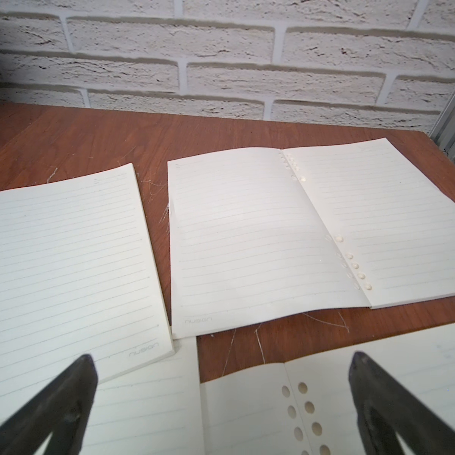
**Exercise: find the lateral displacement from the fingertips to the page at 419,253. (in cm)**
Right: 16 centimetres

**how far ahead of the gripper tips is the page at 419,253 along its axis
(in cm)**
~13 centimetres

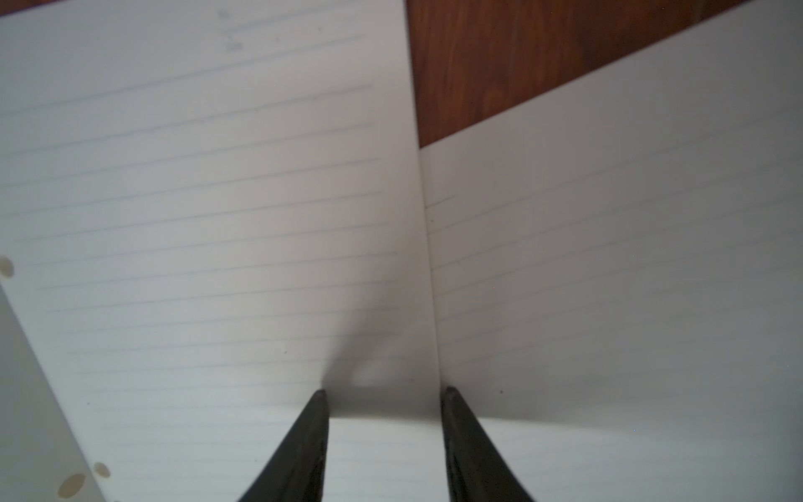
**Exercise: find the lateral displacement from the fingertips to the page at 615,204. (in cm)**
Right: 6 centimetres

